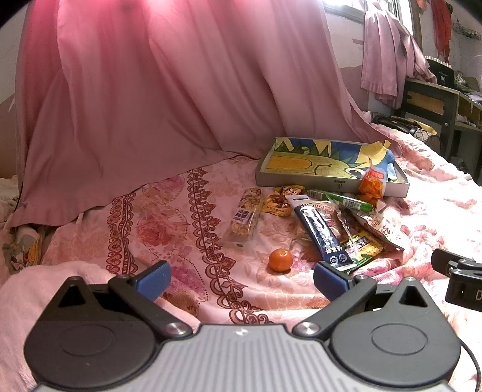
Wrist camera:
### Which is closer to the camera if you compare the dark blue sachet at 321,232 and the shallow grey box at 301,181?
The dark blue sachet is closest.

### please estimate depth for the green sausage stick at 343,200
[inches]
Somewhere near 15.5 inches.

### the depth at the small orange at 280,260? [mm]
About 292 millimeters from the camera.

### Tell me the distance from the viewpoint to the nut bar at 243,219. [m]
Close to 0.348 meters.

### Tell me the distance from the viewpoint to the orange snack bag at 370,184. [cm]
Looks like 37.9 centimeters.

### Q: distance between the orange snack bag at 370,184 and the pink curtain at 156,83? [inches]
It's about 23.0 inches.

